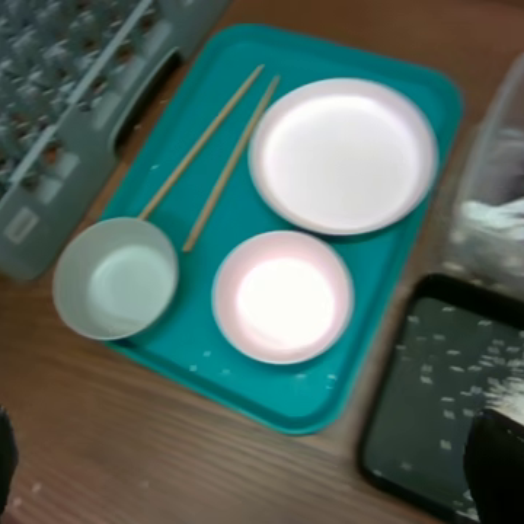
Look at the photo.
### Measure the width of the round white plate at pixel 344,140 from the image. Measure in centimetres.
About 18.9 centimetres, judging by the image.

